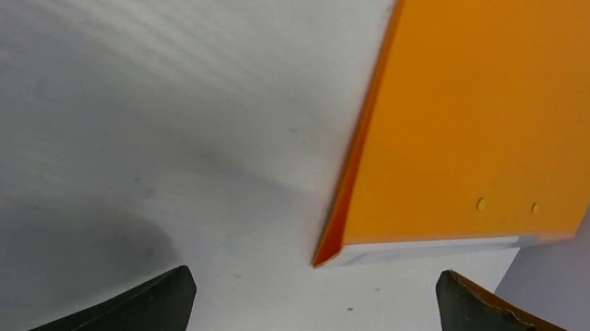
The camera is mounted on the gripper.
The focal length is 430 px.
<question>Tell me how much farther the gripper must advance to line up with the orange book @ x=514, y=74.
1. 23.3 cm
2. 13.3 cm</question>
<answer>2. 13.3 cm</answer>
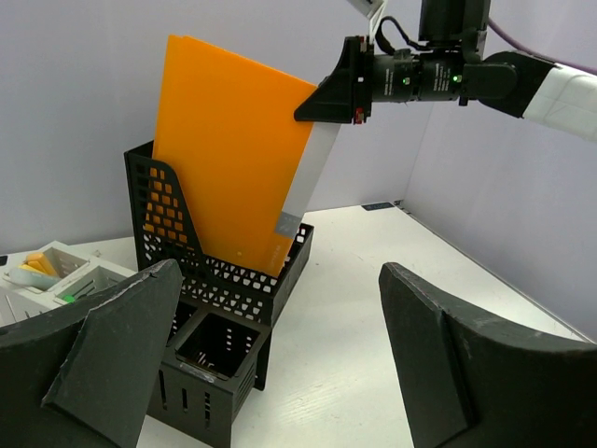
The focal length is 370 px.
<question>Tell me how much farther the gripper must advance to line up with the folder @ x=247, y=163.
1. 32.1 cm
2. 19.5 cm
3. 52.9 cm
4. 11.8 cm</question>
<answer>1. 32.1 cm</answer>
